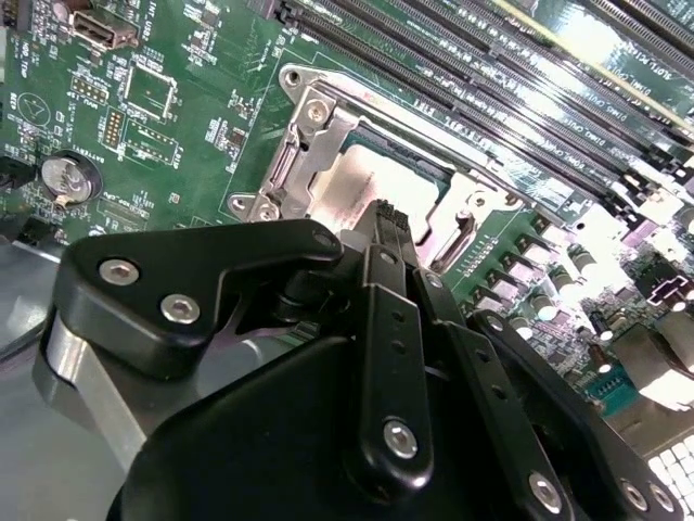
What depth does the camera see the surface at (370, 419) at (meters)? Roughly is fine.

0.06 m

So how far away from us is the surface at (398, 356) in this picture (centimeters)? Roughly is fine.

8 cm

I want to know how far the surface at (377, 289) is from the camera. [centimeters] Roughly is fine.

10 cm

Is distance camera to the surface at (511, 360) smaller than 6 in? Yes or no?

yes

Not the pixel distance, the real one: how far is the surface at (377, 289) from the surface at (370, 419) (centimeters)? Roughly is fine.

4 cm

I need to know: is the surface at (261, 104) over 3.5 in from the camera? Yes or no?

yes

